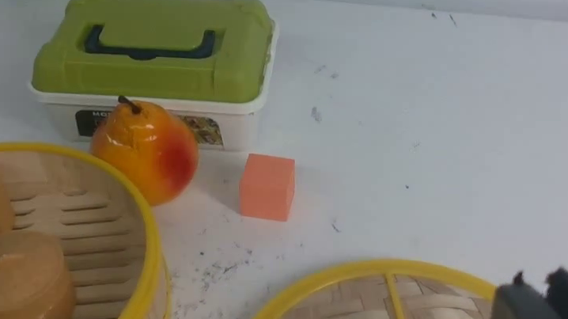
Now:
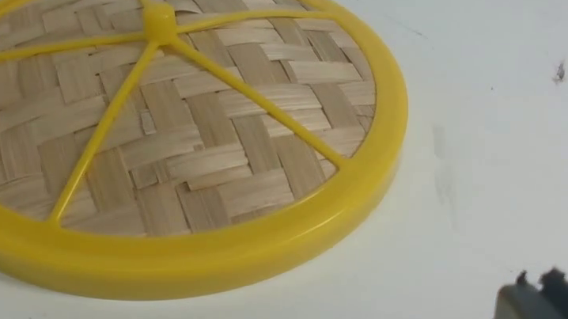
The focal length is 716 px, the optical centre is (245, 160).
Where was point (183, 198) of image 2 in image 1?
out of view
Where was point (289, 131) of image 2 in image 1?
out of view
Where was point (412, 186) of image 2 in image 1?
out of view
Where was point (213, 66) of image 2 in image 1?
out of view
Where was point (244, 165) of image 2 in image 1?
out of view
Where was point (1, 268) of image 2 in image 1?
out of view
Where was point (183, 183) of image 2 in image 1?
out of view
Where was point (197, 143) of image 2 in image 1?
out of view
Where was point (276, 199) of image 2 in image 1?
out of view
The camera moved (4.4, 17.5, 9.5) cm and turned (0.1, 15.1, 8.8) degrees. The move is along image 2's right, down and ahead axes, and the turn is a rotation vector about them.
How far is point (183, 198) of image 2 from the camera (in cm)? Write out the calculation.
Match in image 1: out of view, so can't triangulate
Estimated depth ≈ 26.4 cm
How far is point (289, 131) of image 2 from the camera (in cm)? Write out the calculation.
Match in image 1: out of view, so can't triangulate
Estimated depth ≈ 28.8 cm
